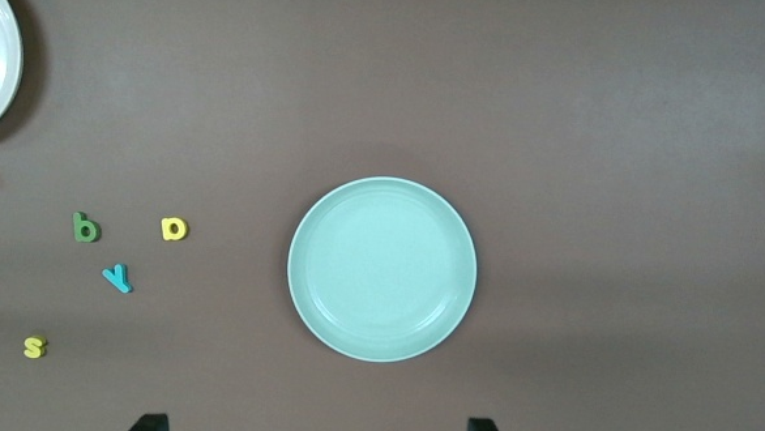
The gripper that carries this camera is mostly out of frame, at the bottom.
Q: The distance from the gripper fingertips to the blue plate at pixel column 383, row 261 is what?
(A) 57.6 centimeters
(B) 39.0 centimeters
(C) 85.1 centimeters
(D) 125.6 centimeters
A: (B)
